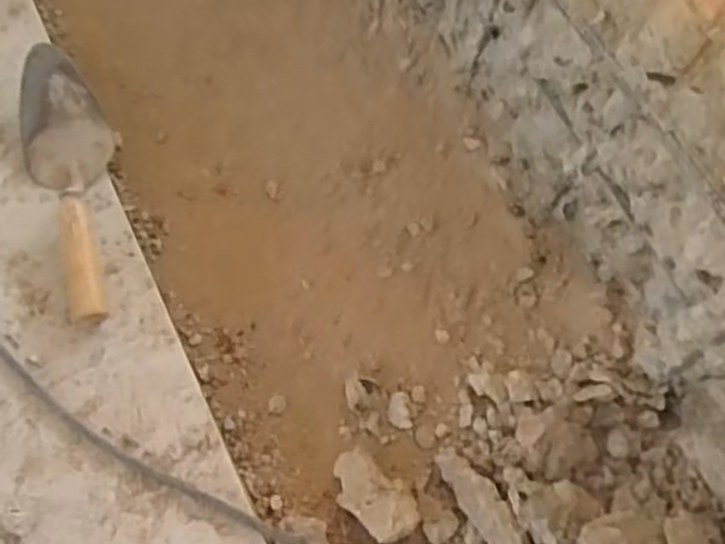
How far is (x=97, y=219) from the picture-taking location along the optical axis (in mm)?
751

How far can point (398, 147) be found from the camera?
845mm

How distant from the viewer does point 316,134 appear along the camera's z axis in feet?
2.778

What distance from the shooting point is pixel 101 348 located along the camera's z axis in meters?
0.704

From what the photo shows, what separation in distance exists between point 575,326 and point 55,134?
530 millimetres

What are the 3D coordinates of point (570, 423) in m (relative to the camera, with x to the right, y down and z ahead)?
(0.165, 0.122, 0.676)

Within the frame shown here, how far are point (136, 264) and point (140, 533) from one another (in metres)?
0.248

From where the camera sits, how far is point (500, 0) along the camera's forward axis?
28.36 inches

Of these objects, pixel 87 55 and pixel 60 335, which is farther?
pixel 87 55

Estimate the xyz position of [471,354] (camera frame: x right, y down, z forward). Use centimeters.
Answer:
(9.7, 7.5, 75.3)

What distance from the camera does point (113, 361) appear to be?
701 mm

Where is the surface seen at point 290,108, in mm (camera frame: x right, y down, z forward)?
(-79, -176, 863)

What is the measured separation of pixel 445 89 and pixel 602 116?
23.0 cm

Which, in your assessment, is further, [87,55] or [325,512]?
[87,55]

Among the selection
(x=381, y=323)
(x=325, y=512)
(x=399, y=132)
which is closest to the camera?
(x=325, y=512)

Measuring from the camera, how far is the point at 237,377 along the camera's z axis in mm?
732

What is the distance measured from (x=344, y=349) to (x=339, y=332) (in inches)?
0.68

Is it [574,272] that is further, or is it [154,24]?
[154,24]

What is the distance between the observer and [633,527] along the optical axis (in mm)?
643

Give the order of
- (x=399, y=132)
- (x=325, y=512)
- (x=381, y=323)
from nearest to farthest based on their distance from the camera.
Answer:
(x=325, y=512) → (x=381, y=323) → (x=399, y=132)

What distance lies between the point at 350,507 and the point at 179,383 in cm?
18.2

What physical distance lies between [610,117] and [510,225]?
0.568 ft

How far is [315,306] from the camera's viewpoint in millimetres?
765
